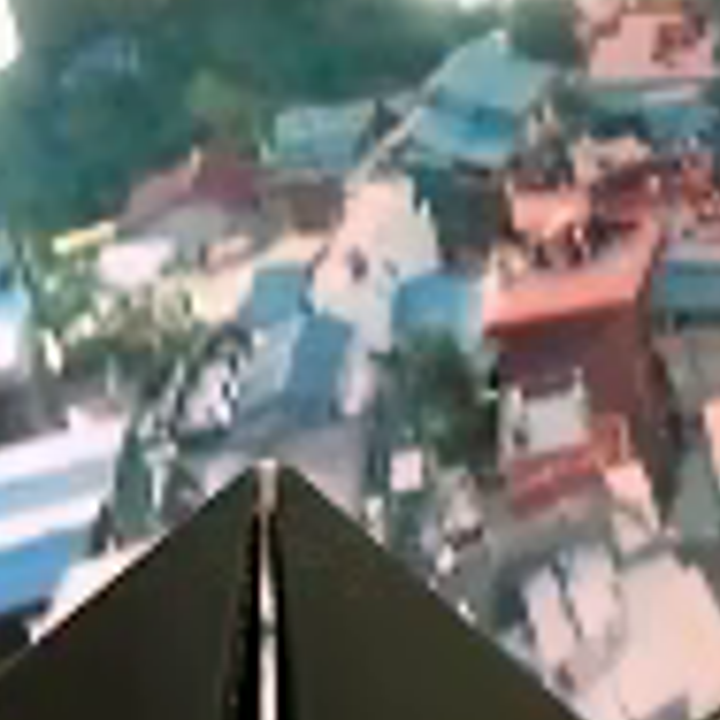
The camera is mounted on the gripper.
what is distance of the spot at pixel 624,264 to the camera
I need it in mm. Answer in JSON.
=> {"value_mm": 747}
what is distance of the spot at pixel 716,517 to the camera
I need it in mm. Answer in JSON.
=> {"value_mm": 766}
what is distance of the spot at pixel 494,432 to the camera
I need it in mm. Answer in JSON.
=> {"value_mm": 692}
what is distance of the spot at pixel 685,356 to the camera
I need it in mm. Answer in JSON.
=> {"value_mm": 765}
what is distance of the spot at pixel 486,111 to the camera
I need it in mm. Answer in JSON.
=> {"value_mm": 707}
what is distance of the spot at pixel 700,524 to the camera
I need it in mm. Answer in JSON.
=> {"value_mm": 760}
